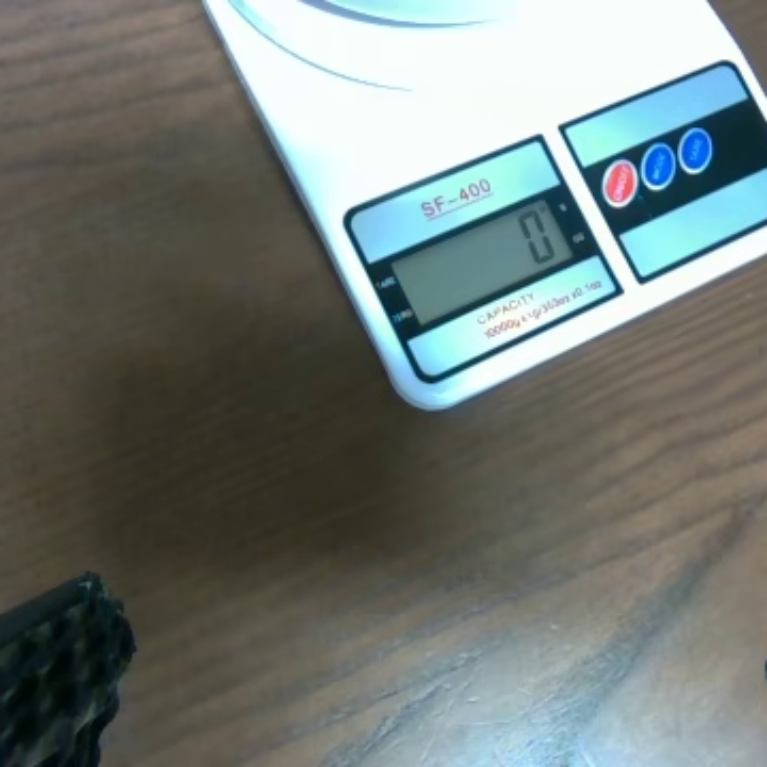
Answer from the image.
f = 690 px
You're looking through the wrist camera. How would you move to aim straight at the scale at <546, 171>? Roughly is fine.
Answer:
Slide 3 cm to the right and 4 cm up.
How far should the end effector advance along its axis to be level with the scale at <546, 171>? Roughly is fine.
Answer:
It's 15 cm.
